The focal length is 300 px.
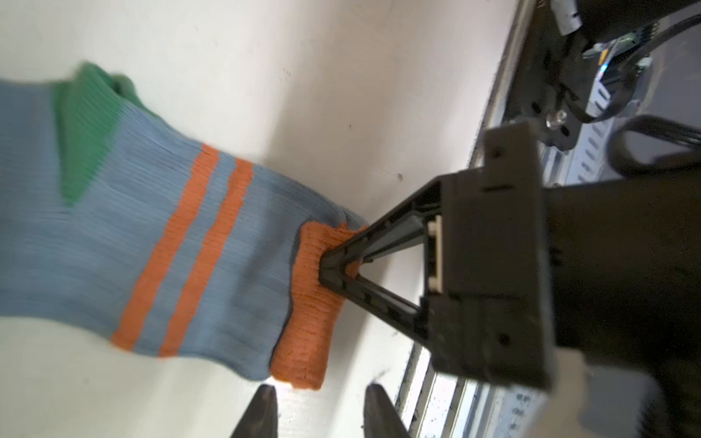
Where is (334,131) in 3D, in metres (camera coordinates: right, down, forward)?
(-0.010, -0.047, 0.176)

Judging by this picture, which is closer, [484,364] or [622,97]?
[484,364]

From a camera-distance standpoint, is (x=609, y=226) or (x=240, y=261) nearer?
(x=609, y=226)

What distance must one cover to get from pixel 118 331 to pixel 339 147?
14.3 centimetres

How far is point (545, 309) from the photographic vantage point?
0.239 ft

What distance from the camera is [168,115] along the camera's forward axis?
13.7 centimetres

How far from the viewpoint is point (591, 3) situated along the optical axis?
22.1 centimetres

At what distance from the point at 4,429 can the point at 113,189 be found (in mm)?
108

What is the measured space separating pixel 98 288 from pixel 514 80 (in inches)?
11.29

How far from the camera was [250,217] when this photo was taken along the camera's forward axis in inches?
5.83

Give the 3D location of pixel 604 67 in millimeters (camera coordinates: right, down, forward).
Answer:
(210, -118, 274)

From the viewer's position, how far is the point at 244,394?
154 mm

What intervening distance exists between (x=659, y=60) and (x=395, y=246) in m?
0.339

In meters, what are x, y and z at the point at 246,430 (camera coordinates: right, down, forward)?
(-0.026, 0.049, 0.068)

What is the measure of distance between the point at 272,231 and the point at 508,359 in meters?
0.115

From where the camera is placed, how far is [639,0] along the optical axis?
0.681 feet

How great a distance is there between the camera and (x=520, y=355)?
71 millimetres

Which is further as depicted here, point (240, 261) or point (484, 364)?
point (240, 261)

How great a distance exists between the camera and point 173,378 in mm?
139

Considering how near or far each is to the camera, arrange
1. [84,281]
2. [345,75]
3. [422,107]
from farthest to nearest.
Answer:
[422,107] > [345,75] > [84,281]

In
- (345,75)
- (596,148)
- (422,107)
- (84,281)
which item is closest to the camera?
(84,281)

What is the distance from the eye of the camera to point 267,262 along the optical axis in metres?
0.151

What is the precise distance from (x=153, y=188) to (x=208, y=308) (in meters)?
0.060
